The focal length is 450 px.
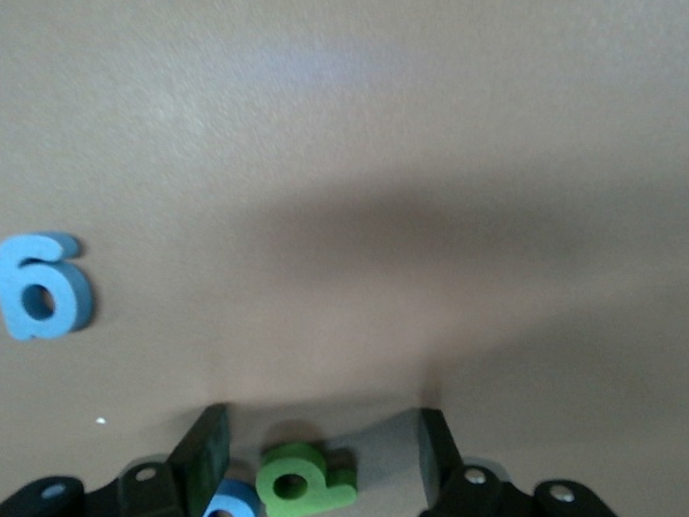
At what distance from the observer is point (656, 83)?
128mm

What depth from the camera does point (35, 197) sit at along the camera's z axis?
141mm

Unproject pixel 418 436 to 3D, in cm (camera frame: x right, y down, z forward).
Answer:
(2.6, 6.2, 15.2)

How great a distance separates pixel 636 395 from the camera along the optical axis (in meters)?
0.15

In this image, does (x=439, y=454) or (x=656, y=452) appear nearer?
(x=439, y=454)

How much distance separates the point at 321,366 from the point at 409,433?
3.9cm

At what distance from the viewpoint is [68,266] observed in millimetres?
141

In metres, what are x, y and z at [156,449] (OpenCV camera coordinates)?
(-0.066, 0.067, 0.157)

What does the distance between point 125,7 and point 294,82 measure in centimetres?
5.2

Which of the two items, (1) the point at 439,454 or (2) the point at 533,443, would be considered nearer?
(1) the point at 439,454

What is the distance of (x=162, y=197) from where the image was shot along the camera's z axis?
0.14 m

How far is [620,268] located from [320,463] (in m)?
0.12

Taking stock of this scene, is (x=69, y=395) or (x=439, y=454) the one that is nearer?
(x=439, y=454)

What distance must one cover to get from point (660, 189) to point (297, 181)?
11.2 cm

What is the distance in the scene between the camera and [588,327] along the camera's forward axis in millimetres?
144

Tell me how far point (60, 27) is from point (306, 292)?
0.345 feet

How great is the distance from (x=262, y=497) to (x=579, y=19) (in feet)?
0.59

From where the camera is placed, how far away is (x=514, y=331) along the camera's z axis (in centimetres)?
14.5

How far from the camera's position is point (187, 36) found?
13.0cm

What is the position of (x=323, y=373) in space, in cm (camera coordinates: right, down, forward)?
(-0.7, 3.9, 14.9)

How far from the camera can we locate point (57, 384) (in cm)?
15.3
